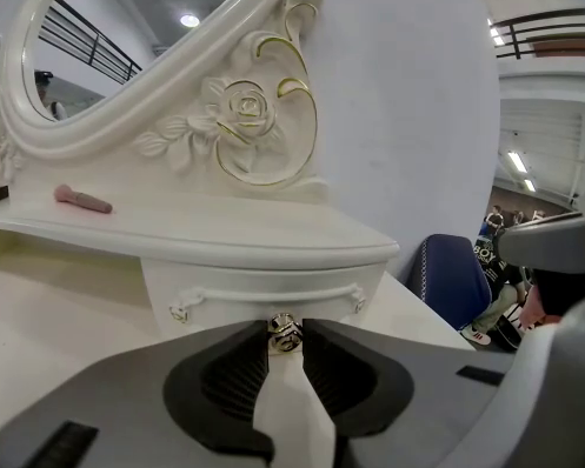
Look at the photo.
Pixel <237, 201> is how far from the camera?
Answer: 18.4 centimeters.
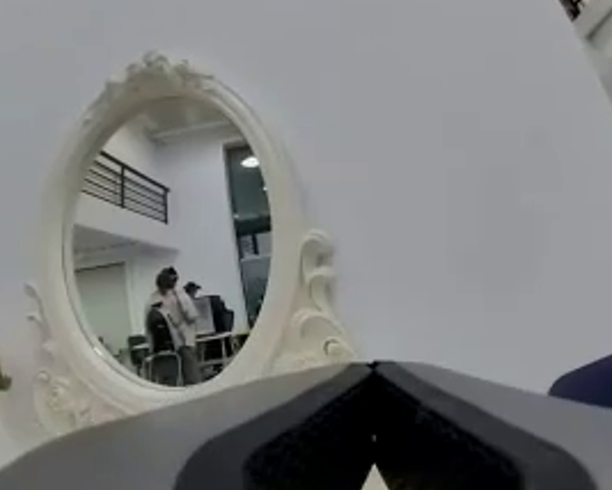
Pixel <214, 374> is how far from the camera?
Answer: 62.2 centimeters.
